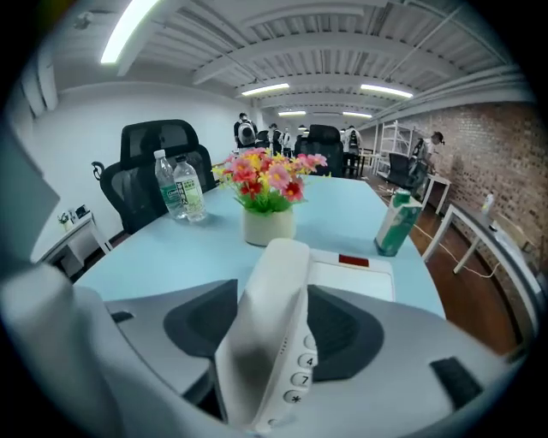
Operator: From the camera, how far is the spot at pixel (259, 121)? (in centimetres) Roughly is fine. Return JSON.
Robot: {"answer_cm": 389}
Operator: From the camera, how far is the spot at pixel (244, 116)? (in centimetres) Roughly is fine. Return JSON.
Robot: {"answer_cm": 224}
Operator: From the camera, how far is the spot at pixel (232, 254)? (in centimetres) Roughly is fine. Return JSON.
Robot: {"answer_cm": 26}
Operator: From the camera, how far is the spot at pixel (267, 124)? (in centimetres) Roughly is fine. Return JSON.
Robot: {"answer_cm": 432}
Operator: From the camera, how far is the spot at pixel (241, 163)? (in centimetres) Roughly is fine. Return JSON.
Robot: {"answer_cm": 18}
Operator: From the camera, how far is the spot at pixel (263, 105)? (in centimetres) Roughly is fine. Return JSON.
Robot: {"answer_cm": 375}
